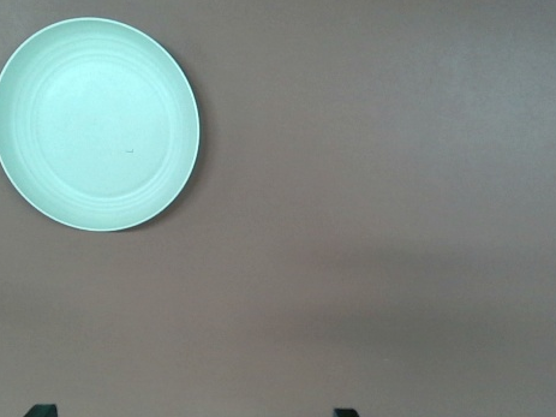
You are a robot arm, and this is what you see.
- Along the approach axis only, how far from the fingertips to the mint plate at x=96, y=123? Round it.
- 38 centimetres
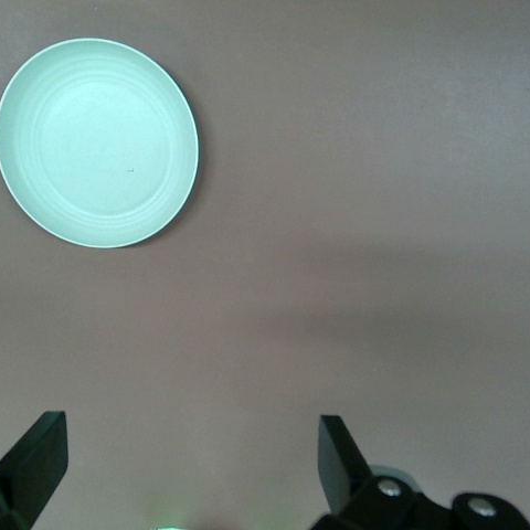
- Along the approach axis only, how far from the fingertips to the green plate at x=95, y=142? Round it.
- 36 centimetres
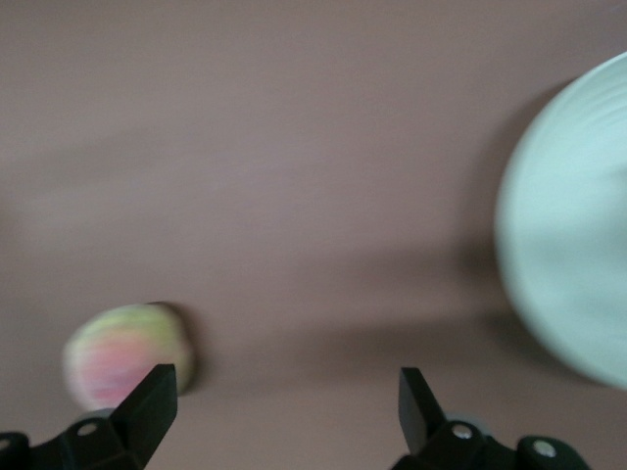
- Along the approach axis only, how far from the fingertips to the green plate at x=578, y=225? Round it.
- 10 centimetres
